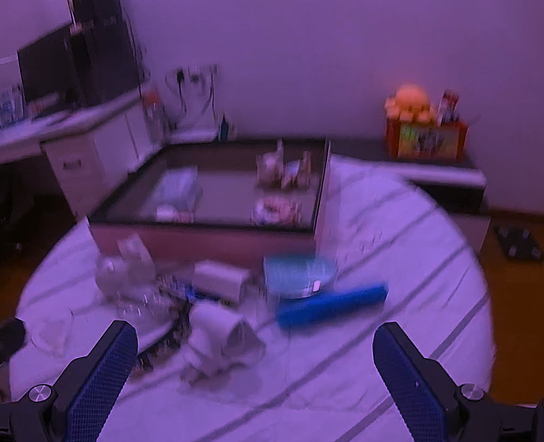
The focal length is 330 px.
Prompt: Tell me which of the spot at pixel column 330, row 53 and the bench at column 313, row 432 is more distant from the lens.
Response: The spot at pixel column 330, row 53

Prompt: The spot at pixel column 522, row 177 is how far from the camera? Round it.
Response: 1.3 m

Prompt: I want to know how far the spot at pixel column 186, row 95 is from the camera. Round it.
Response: 1.5 m

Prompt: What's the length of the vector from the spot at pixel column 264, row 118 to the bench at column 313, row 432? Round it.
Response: 1.4 m

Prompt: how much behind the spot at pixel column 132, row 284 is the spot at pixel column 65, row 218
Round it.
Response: 1.6 m

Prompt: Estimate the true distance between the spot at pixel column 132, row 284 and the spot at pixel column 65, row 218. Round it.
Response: 2.0 m

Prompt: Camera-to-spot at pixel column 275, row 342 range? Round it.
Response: 0.3 m

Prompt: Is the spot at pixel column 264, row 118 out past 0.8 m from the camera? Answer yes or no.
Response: Yes

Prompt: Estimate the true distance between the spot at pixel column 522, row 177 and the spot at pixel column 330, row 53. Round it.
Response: 1.1 m

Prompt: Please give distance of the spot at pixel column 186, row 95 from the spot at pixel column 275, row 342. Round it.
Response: 1.5 m

